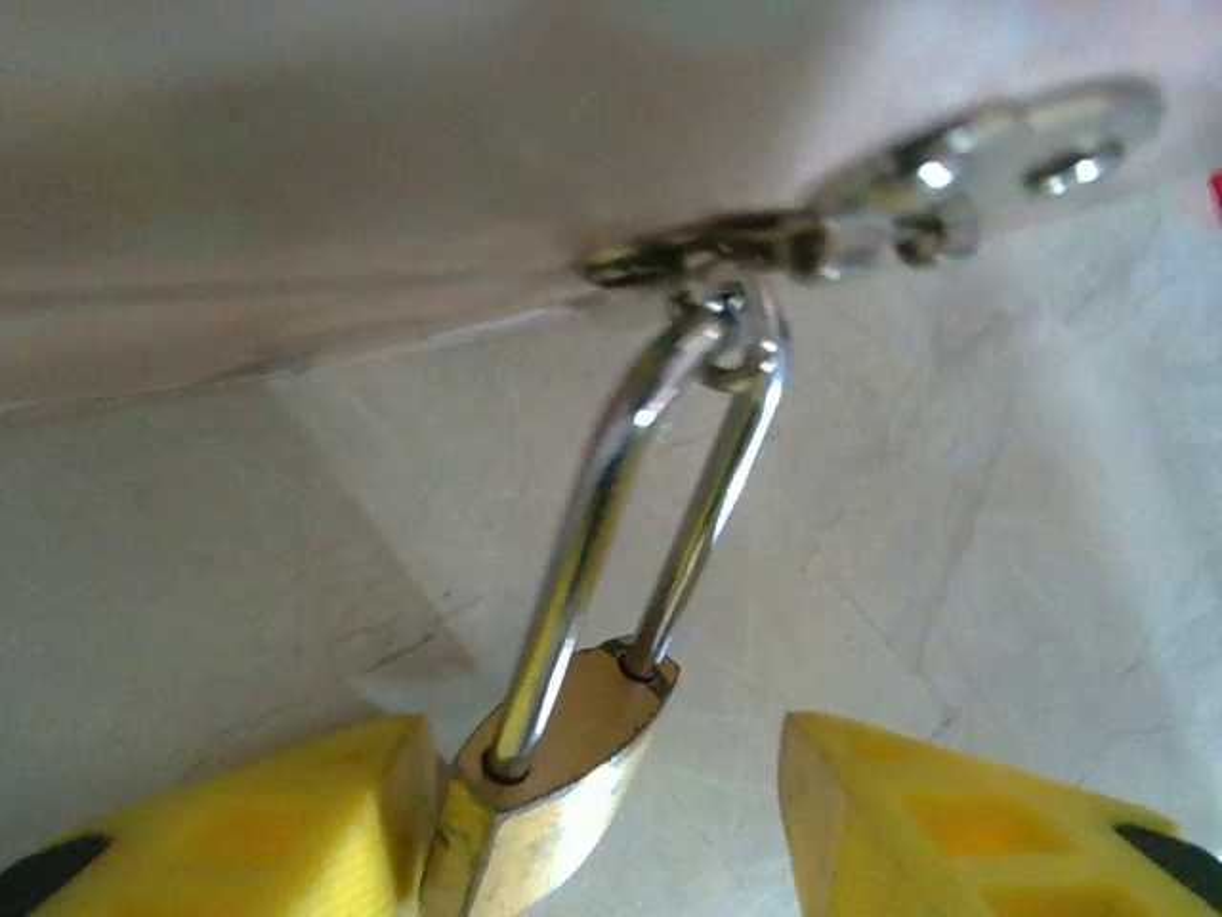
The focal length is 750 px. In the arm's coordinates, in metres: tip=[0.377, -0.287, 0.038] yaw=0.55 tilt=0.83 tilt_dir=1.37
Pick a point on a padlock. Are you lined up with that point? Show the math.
Padlock: pixel (554, 763)
Spot straight below the gripper: (606, 744)
Offset right in the image ≈ -0.014 m
Offset up in the image ≈ 0.002 m
Image right, in the arm's axes = (cos(yaw), sin(yaw)) = (cos(0.55), sin(0.55)) = (0.853, 0.523)
Image up, in the arm's axes = (-sin(yaw), cos(yaw)) = (-0.523, 0.853)
Move = offset right * image right + offset up * image up = -0.014 * (0.853, 0.523) + 0.002 * (-0.523, 0.853) = (-0.013, -0.006) m
Target = tip + move = (0.377, -0.287) + (-0.013, -0.006) = (0.364, -0.293) m
Length of the move = sqrt((-0.013)^2 + (-0.006)^2) = 0.014 m
Lined up (within 0.02 m)? 0.014 < 0.02, so yes
